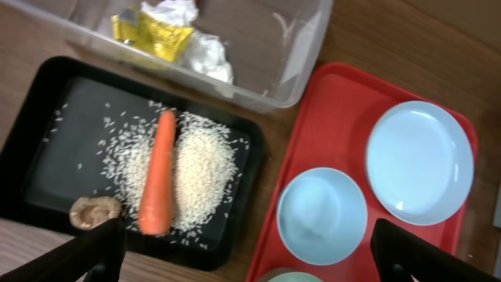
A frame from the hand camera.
- If the gripper sweeps from the far right of the camera view to the far left, does it pass the carrot before or after passing its current position?
Options: after | before
- after
- Measuring the carrot's sideways offset from the gripper along the camera's right-to-left axis, is it negative or positive?
Options: negative | positive
- positive
- Viewed in portrait after an anticlockwise quarter-turn, does the black tray at (44,181) lie toward the bottom or top?
Options: bottom | top
- bottom
- Taking x to grow rightward, would the offset dx = x_object - x_centre for the black tray at (44,181) be positive or negative?
Options: negative | positive
- negative
